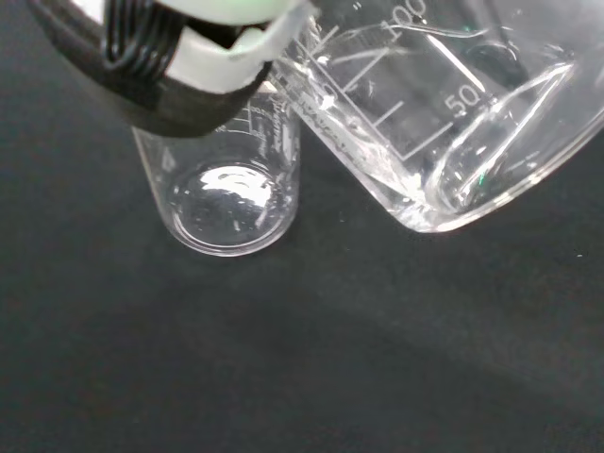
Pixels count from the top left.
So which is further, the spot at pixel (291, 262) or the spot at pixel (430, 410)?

The spot at pixel (291, 262)

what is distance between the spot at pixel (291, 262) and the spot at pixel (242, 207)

About 3.7 centimetres

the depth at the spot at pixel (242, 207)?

About 23.7 centimetres

